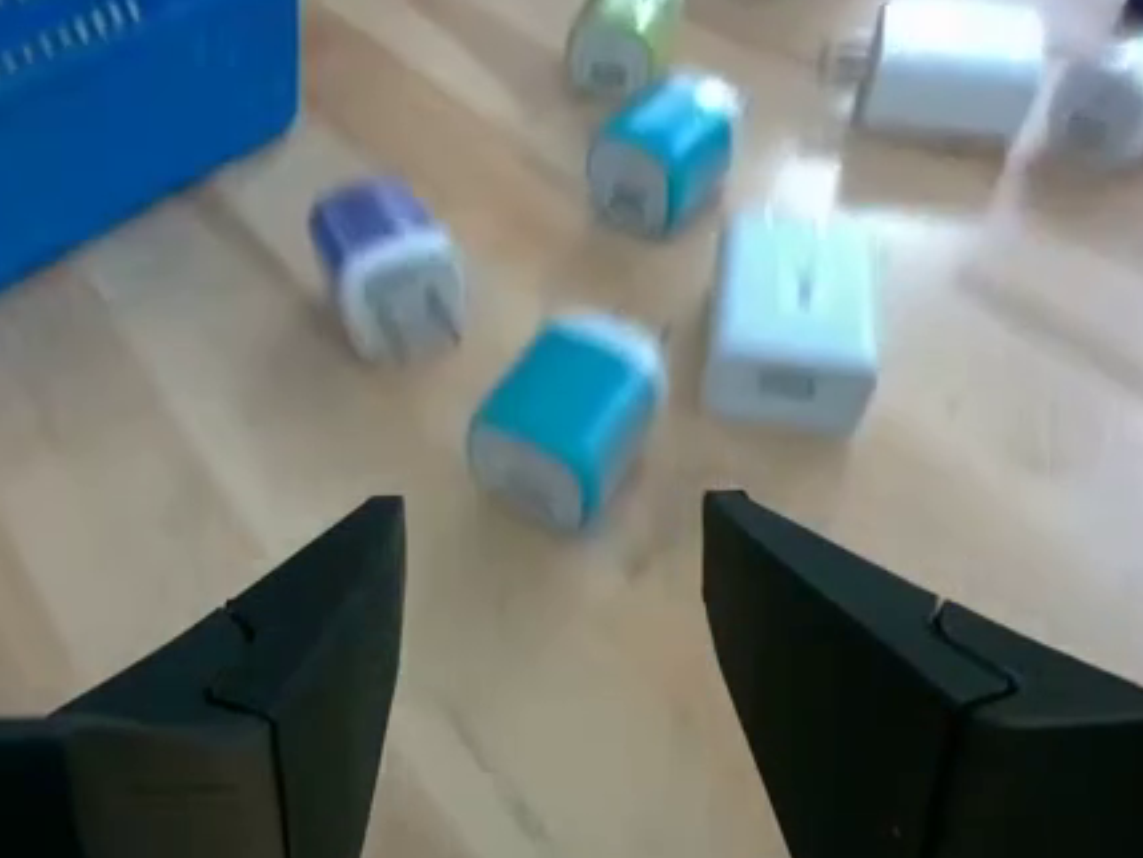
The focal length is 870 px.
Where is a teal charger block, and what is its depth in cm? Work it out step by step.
Pixel: (560, 425)
Endpoints: (512, 503), (631, 324)
Size in the image = √((631 − 512)² + (503 − 324)²) = 215 px
Physical size ≈ 4.5 cm
Depth = focal length × physical size ÷ size in the image = 870 × 4.5 ÷ 215 = 18.2 cm
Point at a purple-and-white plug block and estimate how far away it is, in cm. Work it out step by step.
Pixel: (382, 241)
Endpoints: (362, 181), (423, 355)
Size in the image = √((423 − 362)² + (355 − 181)²) = 184 px
Physical size ≈ 4.6 cm
Depth = focal length × physical size ÷ size in the image = 870 × 4.6 ÷ 184 = 21.7 cm
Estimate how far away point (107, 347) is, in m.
0.229
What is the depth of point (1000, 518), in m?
0.182
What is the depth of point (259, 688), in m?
0.062
